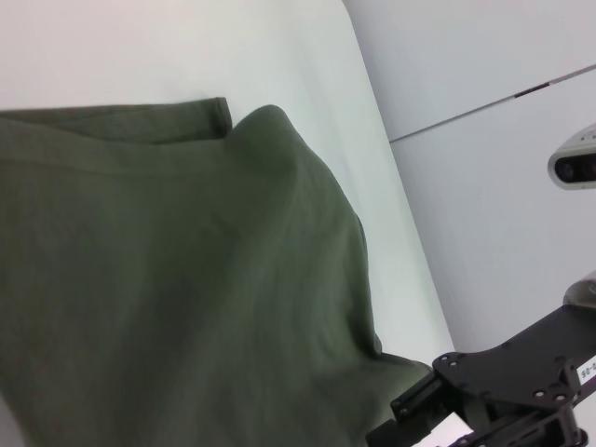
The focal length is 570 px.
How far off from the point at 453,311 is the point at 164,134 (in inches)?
21.74

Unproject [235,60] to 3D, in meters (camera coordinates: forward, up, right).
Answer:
(0.423, 0.124, -0.042)

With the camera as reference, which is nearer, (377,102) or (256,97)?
(256,97)

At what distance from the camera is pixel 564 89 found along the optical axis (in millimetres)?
663

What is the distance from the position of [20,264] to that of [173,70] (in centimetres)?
18.3

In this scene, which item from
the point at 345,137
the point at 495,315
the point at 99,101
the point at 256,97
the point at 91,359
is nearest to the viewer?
the point at 91,359

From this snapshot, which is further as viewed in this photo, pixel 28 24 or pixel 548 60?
pixel 548 60

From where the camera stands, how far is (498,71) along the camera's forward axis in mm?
691

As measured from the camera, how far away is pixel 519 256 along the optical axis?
71.4 centimetres

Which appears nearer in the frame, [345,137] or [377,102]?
[345,137]

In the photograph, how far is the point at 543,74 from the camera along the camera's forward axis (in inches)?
26.40

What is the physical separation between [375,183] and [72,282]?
0.467 metres

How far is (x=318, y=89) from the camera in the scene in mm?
566

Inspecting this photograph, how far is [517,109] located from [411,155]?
139 mm

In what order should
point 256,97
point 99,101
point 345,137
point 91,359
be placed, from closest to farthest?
point 91,359 → point 99,101 → point 256,97 → point 345,137

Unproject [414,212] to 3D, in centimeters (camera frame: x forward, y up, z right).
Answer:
(76.5, 1.9, 16.6)

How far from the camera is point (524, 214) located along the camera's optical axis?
70.4cm

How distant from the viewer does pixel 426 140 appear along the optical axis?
29.30 inches

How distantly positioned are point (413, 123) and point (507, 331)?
0.968 ft

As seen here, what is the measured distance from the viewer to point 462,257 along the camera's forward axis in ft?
2.444

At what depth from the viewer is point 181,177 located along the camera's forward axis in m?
0.299

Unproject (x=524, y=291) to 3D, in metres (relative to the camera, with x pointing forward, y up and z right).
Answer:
(0.717, -0.080, 0.292)
